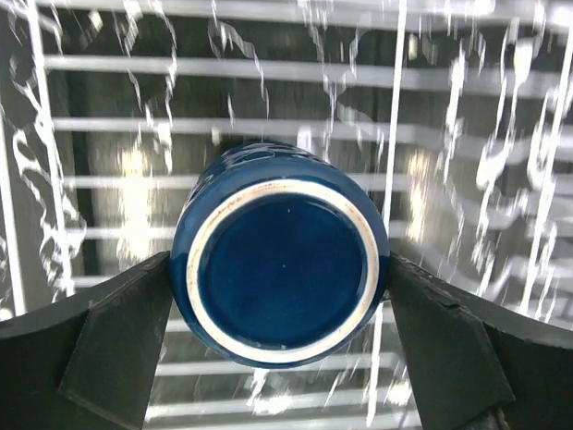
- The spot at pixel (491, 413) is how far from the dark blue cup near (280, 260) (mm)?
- approx. 72 mm
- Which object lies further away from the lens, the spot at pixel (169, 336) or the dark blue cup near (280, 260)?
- the spot at pixel (169, 336)
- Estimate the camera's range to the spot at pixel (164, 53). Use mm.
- approx. 208 mm
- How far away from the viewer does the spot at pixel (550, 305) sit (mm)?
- approx. 279 mm
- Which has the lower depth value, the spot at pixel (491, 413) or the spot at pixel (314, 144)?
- the spot at pixel (491, 413)
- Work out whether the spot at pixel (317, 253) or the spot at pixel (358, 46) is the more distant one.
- the spot at pixel (358, 46)
